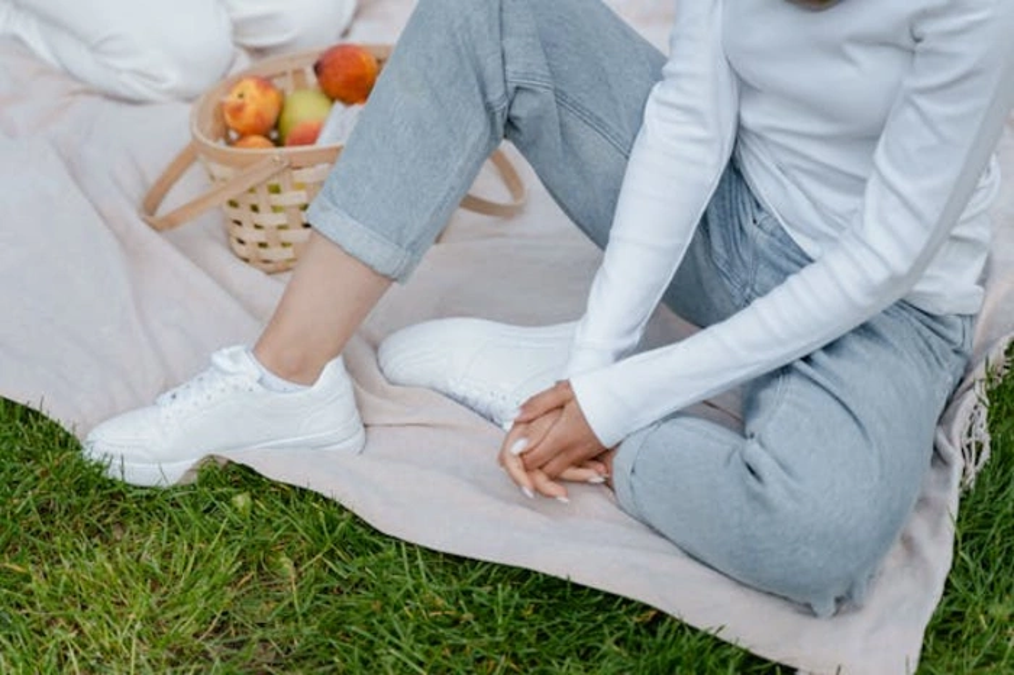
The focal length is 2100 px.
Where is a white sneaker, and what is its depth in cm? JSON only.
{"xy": [226, 422], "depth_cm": 197.8}
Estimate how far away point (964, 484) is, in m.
1.949
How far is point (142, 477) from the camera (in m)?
1.983
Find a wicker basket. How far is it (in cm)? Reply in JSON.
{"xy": [273, 175], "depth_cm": 220.3}
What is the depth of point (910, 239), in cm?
174.7
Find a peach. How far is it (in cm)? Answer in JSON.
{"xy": [346, 73], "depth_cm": 237.1}
